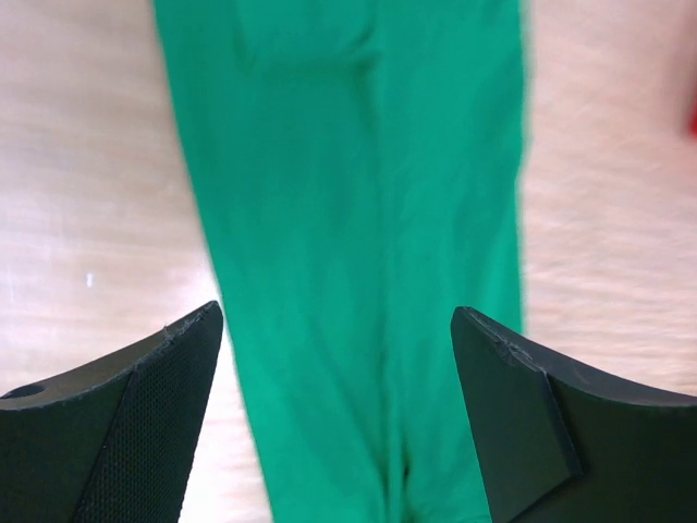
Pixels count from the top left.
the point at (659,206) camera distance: 14 inches
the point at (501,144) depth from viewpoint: 11 inches
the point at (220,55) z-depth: 9 inches
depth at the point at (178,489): 4 inches
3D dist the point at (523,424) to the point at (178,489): 3 inches
